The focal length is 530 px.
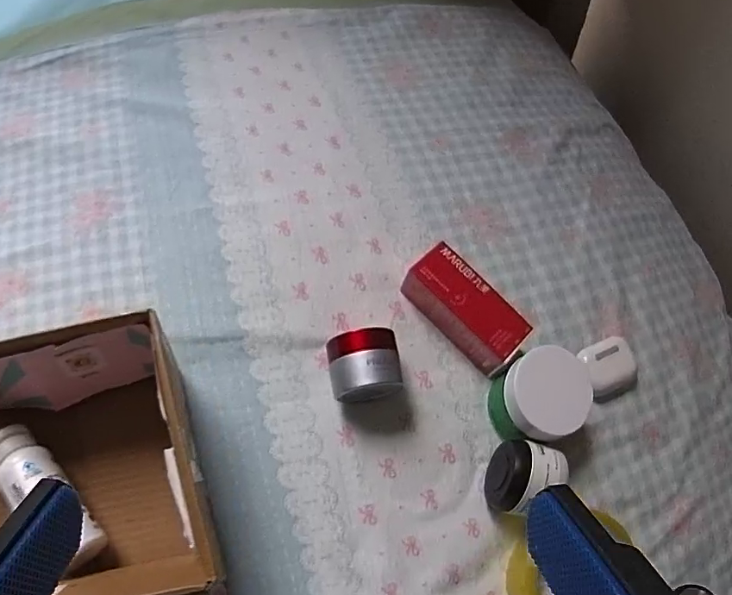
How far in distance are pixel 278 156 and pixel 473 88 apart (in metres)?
0.252

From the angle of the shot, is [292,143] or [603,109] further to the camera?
[603,109]

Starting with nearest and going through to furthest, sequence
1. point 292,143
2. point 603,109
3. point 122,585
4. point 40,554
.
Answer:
1. point 40,554
2. point 122,585
3. point 292,143
4. point 603,109

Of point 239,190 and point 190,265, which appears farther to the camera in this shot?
point 239,190

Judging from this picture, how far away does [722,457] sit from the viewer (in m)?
0.416

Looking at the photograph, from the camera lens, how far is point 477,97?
0.569 metres

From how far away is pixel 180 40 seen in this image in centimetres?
54.7

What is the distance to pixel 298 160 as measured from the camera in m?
0.490

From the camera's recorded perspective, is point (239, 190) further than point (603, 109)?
No

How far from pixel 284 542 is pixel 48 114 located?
49.3cm

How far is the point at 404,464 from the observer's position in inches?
15.05

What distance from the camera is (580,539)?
0.090 metres

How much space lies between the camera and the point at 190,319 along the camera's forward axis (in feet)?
1.322

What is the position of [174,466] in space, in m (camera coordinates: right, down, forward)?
(-0.106, 0.094, 0.272)

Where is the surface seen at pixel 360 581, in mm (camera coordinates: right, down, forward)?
(0, 198, 335)

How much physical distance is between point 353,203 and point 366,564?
0.997ft

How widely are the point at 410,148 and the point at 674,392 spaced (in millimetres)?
350

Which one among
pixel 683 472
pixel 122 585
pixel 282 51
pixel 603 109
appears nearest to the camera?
pixel 122 585

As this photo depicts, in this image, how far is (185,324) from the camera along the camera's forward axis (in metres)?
0.400

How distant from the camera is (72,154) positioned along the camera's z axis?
0.458 metres

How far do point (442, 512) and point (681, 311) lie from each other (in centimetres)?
32.7

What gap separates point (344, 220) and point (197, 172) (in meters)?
0.146

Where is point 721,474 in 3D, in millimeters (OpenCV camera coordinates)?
(348, 160, 407)
